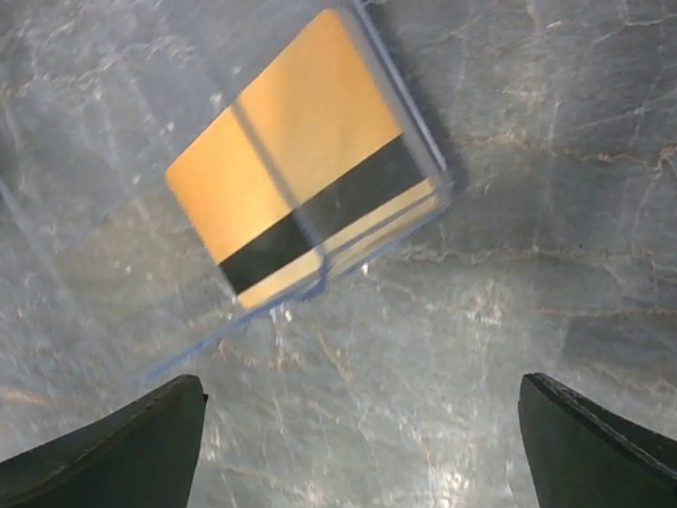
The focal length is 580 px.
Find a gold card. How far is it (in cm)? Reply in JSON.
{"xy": [304, 154], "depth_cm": 16.1}
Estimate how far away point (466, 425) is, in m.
0.186
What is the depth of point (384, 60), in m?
0.145
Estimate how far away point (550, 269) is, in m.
0.150
